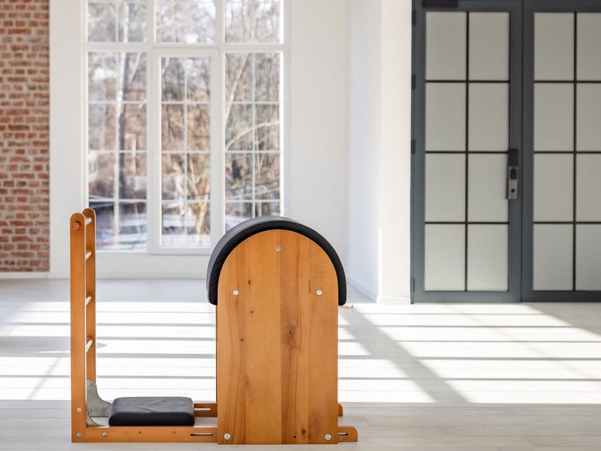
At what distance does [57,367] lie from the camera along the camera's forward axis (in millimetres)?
5514

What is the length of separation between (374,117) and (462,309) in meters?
1.85

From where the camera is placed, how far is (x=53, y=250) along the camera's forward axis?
10.1m

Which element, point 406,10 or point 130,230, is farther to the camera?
point 130,230

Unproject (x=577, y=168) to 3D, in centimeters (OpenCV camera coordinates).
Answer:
(229, -47, 869)

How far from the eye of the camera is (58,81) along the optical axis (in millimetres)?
9984

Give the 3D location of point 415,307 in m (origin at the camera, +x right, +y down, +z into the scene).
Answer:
(0.93, 0.67, 8.36)

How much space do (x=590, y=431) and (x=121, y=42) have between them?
23.3ft

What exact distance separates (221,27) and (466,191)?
3259 mm

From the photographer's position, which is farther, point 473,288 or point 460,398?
point 473,288

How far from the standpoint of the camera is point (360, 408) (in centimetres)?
466

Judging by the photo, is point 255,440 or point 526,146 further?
point 526,146

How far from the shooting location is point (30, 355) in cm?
586

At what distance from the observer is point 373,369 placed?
561 centimetres

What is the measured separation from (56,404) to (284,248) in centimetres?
147

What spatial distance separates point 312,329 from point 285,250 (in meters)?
0.33

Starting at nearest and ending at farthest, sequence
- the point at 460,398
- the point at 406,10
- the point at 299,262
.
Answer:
the point at 299,262 < the point at 460,398 < the point at 406,10

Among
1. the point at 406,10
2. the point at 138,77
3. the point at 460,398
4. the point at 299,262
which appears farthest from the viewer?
the point at 138,77

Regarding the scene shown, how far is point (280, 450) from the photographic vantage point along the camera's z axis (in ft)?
12.7

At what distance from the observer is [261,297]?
12.9ft

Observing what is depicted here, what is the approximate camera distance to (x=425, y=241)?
8.57 m

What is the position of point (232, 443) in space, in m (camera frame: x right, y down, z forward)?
(-0.27, 0.86, 3.95)

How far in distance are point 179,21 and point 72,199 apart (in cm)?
214
